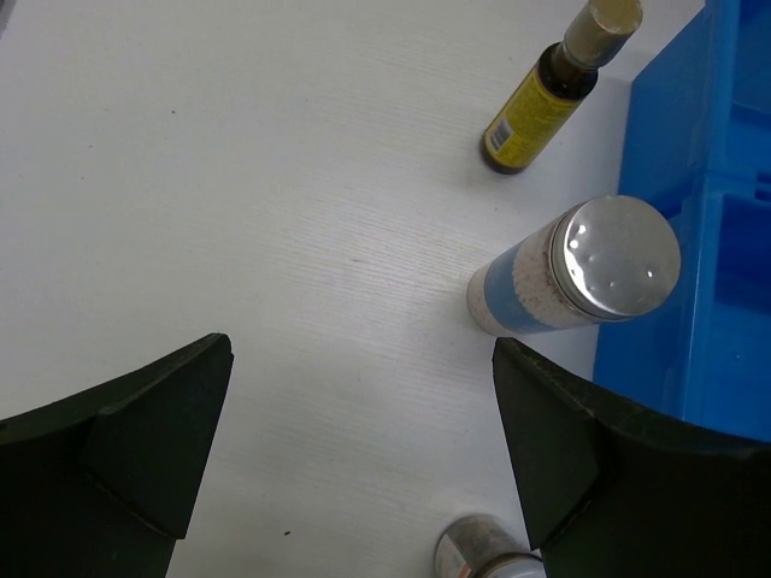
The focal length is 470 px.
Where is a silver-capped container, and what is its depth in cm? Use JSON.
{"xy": [604, 264], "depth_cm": 20.8}
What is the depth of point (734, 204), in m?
0.270
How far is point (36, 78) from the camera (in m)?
0.351
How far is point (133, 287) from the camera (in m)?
0.334
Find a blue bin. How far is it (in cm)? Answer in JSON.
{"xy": [692, 360], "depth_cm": 24.6}
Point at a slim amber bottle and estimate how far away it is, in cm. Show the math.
Location: (563, 75)
Opposite edges: (536, 63), (584, 98)
Apparent size = sqrt((584 - 536)**2 + (98 - 63)**2) = 59 px
True size ~ 3.5 cm
Depth = focal length * true size / apparent size = 470 * 3.5 / 59 = 27.9 cm
